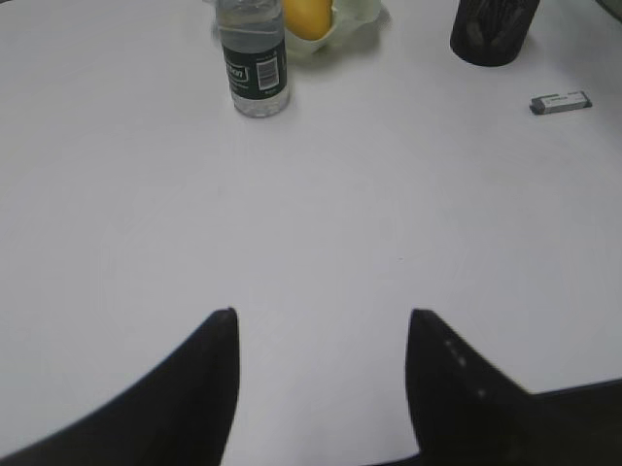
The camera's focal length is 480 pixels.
[request] From the wrist camera view, is the bottle on the gripper's left side? Return a boolean.
[reply] true
[request] remaining TCP advance to the bottle, in inches? A rough figure will do. Reply in plain English.
[reply] 13 inches forward.
[request] in gripper frame, up/down to the bottle, in inches? A rough figure will do. Reply in plain English.
[reply] Moving 3 inches up aligns it.
